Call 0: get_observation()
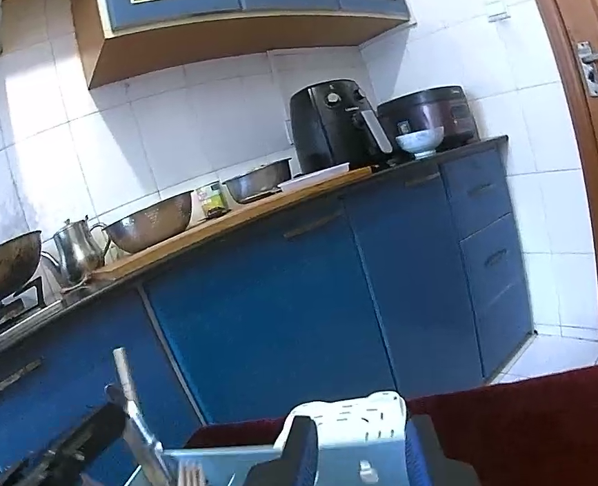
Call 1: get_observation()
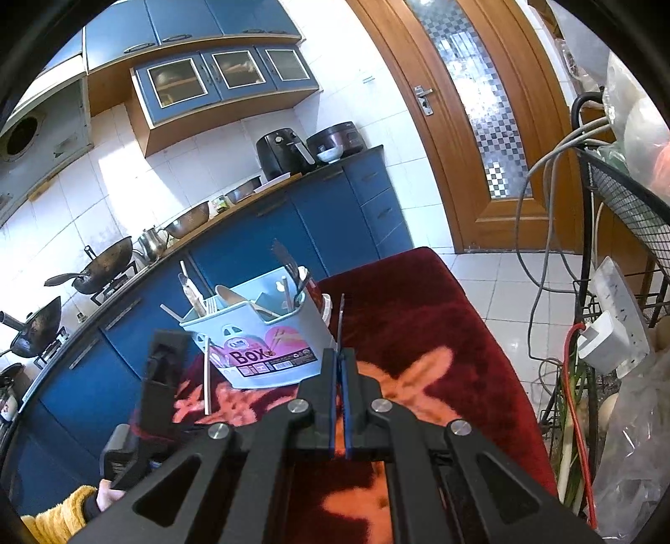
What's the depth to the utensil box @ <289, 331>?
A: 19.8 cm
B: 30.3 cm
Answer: B
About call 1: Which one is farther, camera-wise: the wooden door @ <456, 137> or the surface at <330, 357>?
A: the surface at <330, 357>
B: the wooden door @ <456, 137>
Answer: B
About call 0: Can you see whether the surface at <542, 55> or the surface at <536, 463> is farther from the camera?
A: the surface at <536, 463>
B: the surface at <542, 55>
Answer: B
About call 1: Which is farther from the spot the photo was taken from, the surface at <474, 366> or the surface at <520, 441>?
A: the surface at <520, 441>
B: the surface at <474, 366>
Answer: B
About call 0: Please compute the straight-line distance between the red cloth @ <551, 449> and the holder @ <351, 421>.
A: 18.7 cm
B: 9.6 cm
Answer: A
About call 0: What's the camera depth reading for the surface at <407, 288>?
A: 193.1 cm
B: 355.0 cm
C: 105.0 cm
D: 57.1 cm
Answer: C
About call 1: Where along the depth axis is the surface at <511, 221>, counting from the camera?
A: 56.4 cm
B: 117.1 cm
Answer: B
